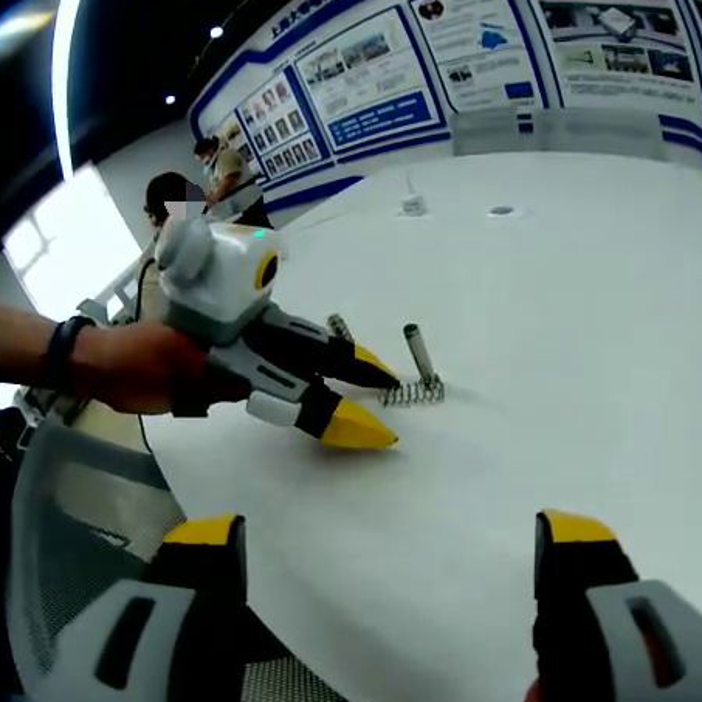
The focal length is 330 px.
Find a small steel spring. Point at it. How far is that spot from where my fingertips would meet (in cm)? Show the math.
Where the fingertips would meet: pixel (401, 514), depth ≈ 12.5 cm
Small steel spring: pixel (425, 391), depth ≈ 25.8 cm
Forward = object depth - fingertip depth = 25.8 - 12.5 = 13.3 cm
Right of the fingertips ≈ 2.3 cm
Down from the fingertips ≈ -4.1 cm
Straight-line distance = √(forward² + right² + down²) = √(13.3² + 2.3² + (-4.1)²) = 14.1 cm
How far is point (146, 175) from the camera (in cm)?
294.1
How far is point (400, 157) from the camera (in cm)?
225.3
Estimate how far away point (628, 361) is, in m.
0.21
